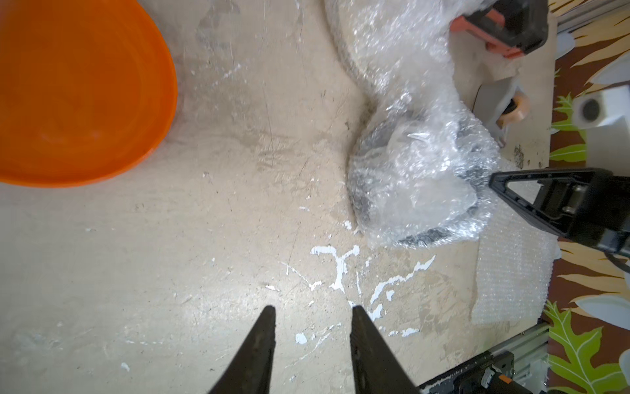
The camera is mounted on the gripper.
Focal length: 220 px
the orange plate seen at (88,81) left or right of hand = left
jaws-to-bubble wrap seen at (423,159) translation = 12 cm right, 1 cm up, 17 cm forward
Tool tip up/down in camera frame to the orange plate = up
